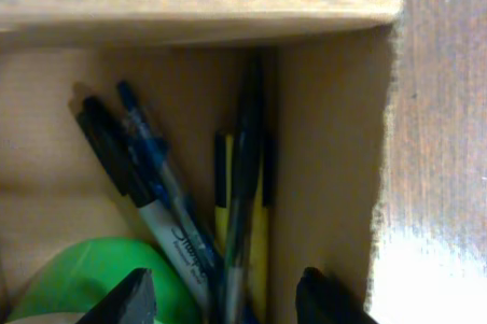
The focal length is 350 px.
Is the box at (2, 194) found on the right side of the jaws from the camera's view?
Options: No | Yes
No
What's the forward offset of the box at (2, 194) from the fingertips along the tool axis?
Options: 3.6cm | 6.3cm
6.3cm
